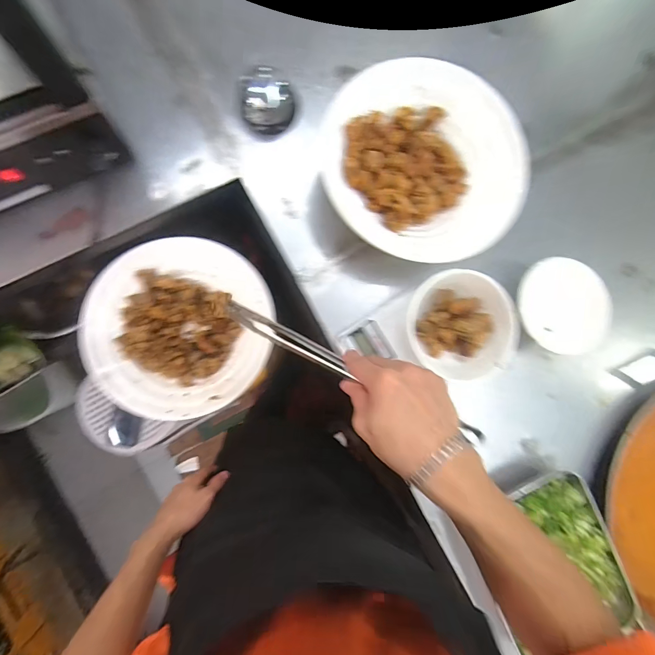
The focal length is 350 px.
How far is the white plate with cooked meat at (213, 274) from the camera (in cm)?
59.3
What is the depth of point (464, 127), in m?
0.487
